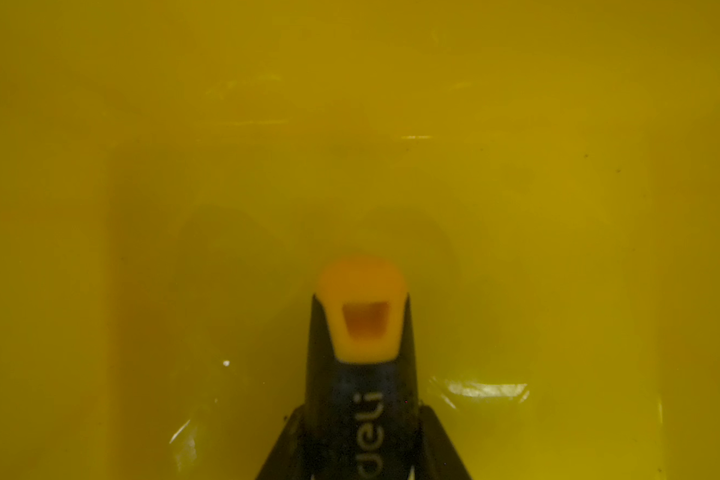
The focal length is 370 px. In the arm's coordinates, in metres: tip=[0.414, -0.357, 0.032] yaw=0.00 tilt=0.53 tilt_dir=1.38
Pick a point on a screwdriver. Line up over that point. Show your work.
Screwdriver: pixel (358, 418)
Going straight down, the gripper lands at: (361, 435)
Error right in the picture ≈ -0.003 m
Error up in the picture ≈ 0.012 m
Picture right, in the arm's axes = (cos(yaw), sin(yaw)) = (cos(0.00), sin(0.00)) = (1.000, 0.000)
Picture up, in the arm's axes = (-sin(yaw), cos(yaw)) = (0.000, 1.000)
Move = error right * picture right + error up * picture up = -0.003 * (1.000, 0.000) + 0.012 * (0.000, 1.000) = (-0.003, 0.012) m
Goal = tip + move = (0.414, -0.357) + (-0.003, 0.012) = (0.411, -0.345) m
Distance to move = sqrt((-0.003)^2 + 0.012^2) = 0.012 m
Lined up already (within 0.02 m)? 0.012 < 0.02, so yes
